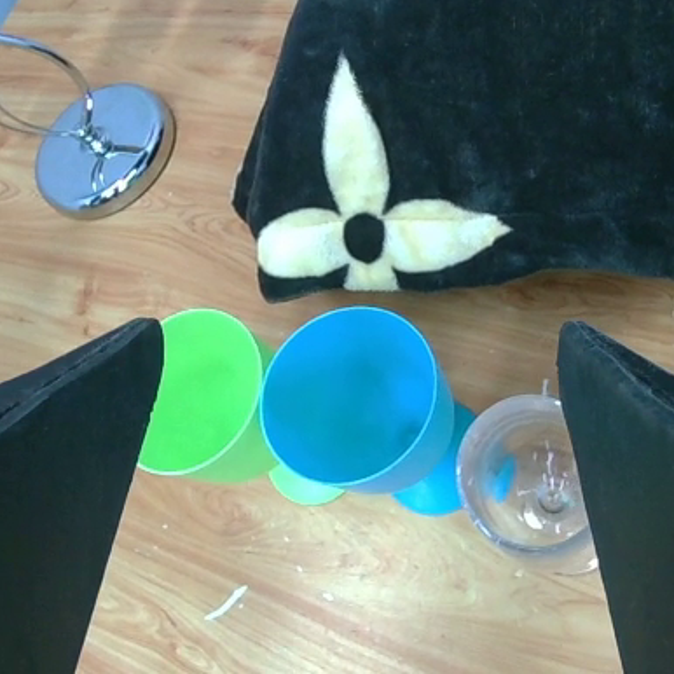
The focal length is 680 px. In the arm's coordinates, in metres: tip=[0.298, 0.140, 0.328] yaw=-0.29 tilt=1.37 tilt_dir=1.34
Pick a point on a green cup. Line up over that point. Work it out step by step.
Green cup: pixel (203, 433)
Going straight down, the gripper lands at: (478, 467)
Offset right in the image ~ -0.164 m
Offset up in the image ~ 0.038 m
Image right, in the arm's axes = (cos(yaw), sin(yaw)) = (cos(-0.29), sin(-0.29)) = (0.958, -0.286)
Image up, in the arm's axes = (-sin(yaw), cos(yaw)) = (0.286, 0.958)
Move = offset right * image right + offset up * image up = -0.164 * (0.958, -0.286) + 0.038 * (0.286, 0.958) = (-0.146, 0.083) m
Goal = tip + move = (0.298, 0.140) + (-0.146, 0.083) = (0.152, 0.223) m
Length of the move = sqrt((-0.146)**2 + 0.083**2) = 0.168 m
Lined up to begin with (within 0.02 m)? 0.168 >= 0.02, so no
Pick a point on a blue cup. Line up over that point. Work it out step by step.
Blue cup: pixel (362, 416)
Going straight down, the gripper lands at: (478, 467)
Offset right in the image ~ -0.075 m
Offset up in the image ~ 0.045 m
Image right, in the arm's axes = (cos(yaw), sin(yaw)) = (cos(-0.29), sin(-0.29)) = (0.958, -0.286)
Image up, in the arm's axes = (-sin(yaw), cos(yaw)) = (0.286, 0.958)
Move = offset right * image right + offset up * image up = -0.075 * (0.958, -0.286) + 0.045 * (0.286, 0.958) = (-0.059, 0.065) m
Goal = tip + move = (0.298, 0.140) + (-0.059, 0.065) = (0.239, 0.205) m
Length of the move = sqrt((-0.059)**2 + 0.065**2) = 0.088 m
Lined up to begin with (within 0.02 m)? 0.088 >= 0.02, so no
